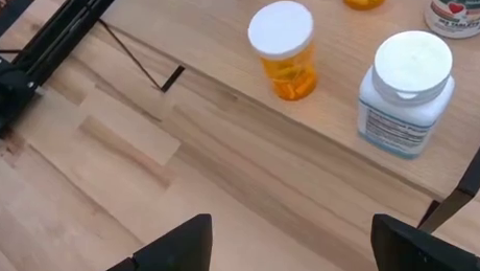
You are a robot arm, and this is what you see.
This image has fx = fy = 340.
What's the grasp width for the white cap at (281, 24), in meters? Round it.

I'd say 0.04 meters.

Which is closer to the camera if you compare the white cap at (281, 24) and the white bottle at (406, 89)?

The white bottle is closer to the camera.

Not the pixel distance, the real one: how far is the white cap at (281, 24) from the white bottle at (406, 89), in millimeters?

Close to 101 millimeters.

